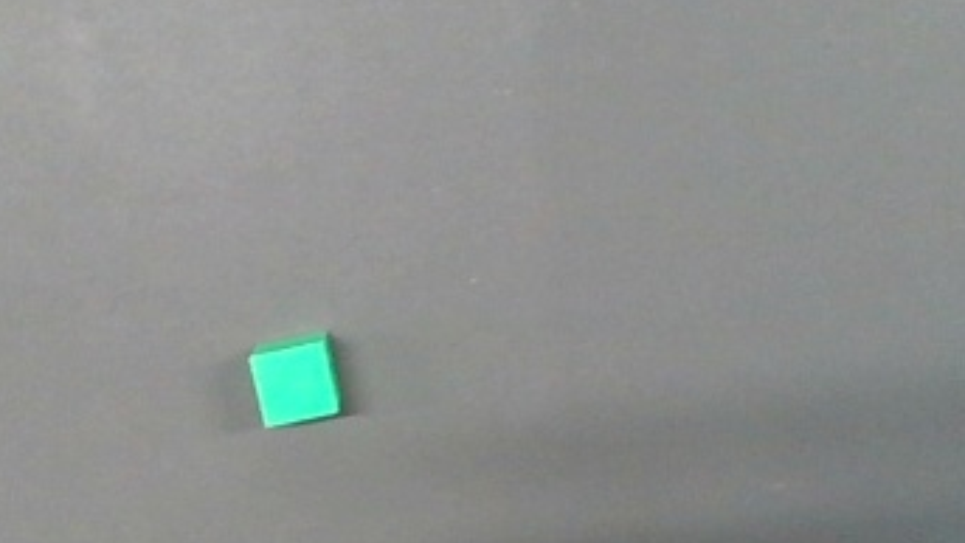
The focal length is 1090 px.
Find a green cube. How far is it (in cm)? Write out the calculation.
Pixel: (299, 381)
Edge pixels: (288, 338), (305, 423)
Apparent size = √((305 − 288)² + (423 − 338)²) = 87 px
Real size ≈ 4.1 cm
Distance from the camera = focal length × real size / apparent size = 1090 × 4.1 / 87 = 51.4 cm
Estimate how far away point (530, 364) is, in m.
0.54
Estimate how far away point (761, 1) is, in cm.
49.9
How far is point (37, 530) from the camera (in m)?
0.56
